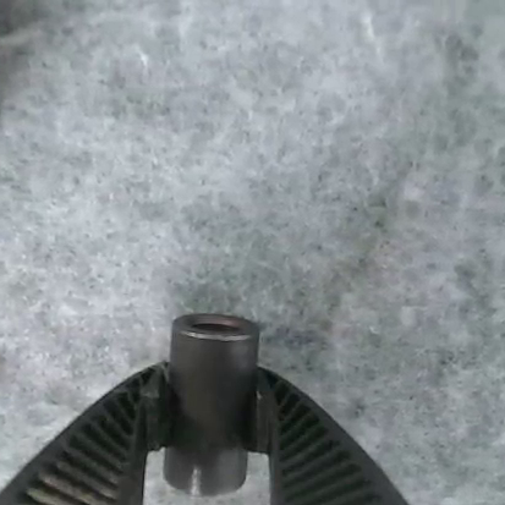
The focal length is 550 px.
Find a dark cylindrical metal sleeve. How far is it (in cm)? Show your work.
Position in the image: (213, 367)
Endpoints: (204, 494), (216, 314)
Span in pixels = √((216 - 204)² + (494 - 314)²) = 180 px
Physical span ≈ 3.8 cm
Depth = focal length × physical span / span in pixels = 550 × 3.8 / 180 = 11.6 cm
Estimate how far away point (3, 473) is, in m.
0.14
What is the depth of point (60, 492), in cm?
8.8
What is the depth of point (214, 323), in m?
0.12
